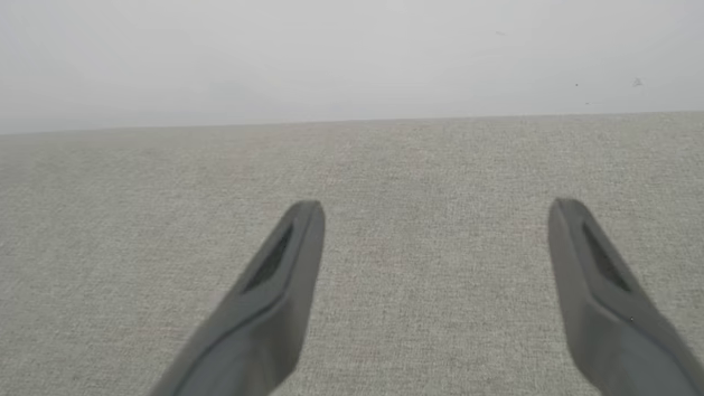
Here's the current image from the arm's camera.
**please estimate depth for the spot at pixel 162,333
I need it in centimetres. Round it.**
30

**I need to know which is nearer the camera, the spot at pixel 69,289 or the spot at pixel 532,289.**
spot at pixel 532,289

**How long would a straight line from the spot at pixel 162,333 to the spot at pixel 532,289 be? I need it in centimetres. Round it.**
19

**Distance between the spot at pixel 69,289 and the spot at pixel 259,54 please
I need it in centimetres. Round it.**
36

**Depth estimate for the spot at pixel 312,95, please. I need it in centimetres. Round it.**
65

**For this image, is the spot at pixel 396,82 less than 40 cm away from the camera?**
Nope

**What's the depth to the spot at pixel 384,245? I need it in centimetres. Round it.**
32

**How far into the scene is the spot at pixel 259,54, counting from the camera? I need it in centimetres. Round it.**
63

